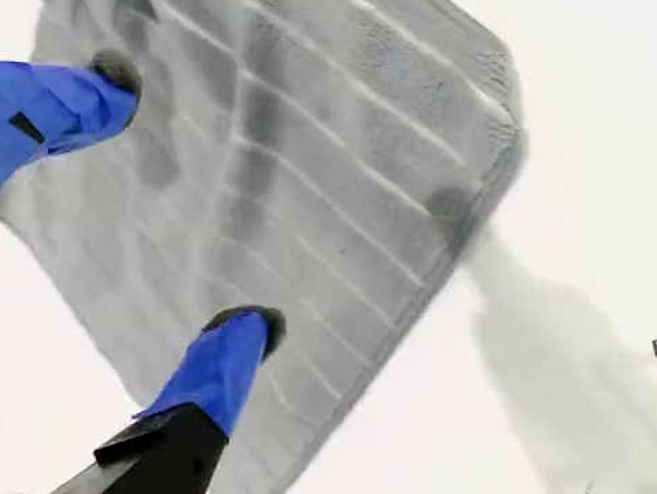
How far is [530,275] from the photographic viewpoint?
0.213 metres

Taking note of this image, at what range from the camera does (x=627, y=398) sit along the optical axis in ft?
0.658

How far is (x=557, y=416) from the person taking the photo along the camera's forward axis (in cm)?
21.6

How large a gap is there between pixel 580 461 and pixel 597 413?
0.76 inches

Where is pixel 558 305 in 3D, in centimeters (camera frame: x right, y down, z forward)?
(7.6, 1.9, 20.9)

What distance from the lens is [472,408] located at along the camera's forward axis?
9.29 inches

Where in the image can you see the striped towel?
(328, 136)

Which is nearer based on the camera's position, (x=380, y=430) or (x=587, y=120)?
(x=587, y=120)

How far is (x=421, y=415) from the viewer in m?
0.250

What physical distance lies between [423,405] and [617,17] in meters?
0.152

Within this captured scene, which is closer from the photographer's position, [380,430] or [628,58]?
[628,58]

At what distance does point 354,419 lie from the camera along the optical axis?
0.892 ft

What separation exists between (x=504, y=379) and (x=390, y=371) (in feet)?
0.155

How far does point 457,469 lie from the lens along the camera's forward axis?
245 mm

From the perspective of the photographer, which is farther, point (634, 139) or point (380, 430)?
point (380, 430)

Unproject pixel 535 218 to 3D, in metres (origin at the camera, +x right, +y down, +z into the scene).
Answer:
(0.068, -0.009, 0.207)

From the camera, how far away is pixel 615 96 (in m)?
0.185

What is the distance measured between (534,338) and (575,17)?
103mm
